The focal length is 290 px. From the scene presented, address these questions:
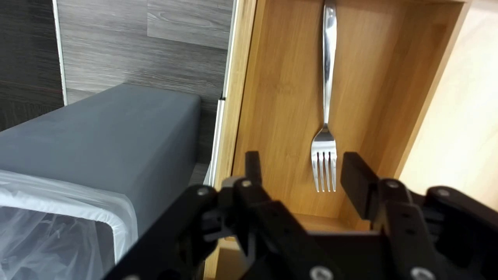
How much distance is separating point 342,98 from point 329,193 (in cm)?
11.4

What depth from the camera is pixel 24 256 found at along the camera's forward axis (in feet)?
1.96

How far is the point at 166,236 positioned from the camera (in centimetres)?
9.1

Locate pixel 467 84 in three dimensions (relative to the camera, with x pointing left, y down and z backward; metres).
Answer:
(-0.221, -0.058, -0.292)

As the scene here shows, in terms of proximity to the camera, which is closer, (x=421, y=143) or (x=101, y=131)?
(x=421, y=143)

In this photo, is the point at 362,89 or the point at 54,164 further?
the point at 54,164

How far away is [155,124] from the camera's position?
71.9 centimetres

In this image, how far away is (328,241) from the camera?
9.1 centimetres

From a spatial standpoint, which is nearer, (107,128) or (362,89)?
(362,89)

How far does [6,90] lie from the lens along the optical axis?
107.2cm

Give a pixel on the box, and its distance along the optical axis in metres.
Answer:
[280, 85], 0.287 metres

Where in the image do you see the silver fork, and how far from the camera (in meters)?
[328,58], 0.271 meters

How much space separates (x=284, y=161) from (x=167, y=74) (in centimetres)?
82.6

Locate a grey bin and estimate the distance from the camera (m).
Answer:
[116,128], 0.658 m

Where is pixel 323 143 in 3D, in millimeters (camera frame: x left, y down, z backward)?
(-79, 3, -307)

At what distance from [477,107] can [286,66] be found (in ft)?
0.69

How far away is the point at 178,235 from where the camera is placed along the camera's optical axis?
0.298ft

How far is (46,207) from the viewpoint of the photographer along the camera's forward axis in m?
0.38

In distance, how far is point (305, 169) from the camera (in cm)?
32.8

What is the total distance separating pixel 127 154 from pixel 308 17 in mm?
436
